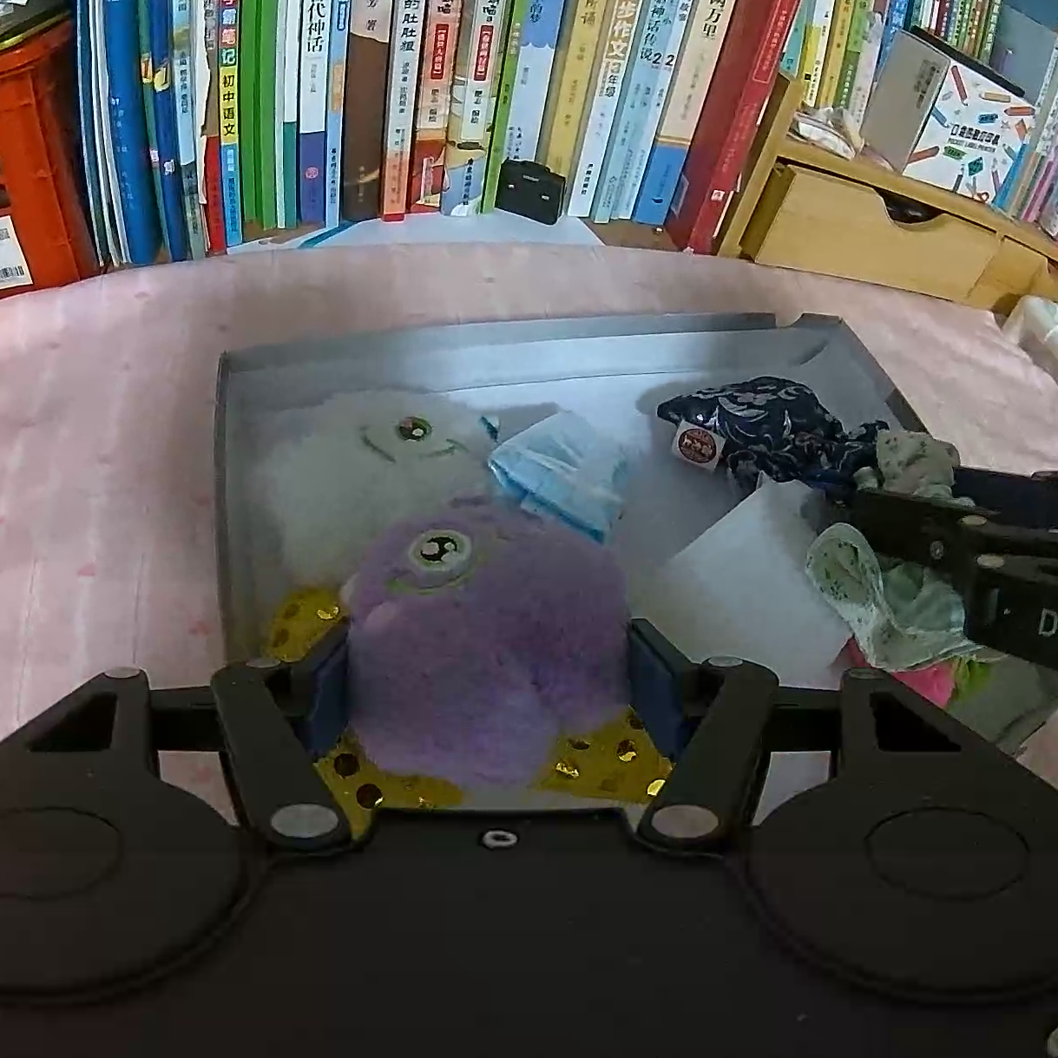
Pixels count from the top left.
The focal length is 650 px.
how wide the purple toy near (490, 617) is? No need to be exact. Answer: 6 centimeters
Could you check which is nearer to the camera, the dark blue patterned cloth or the purple toy near (490, 617)? Answer: the purple toy
The fluffy toy near (370, 460) — depth? No need to be exact. Answer: 19 centimeters
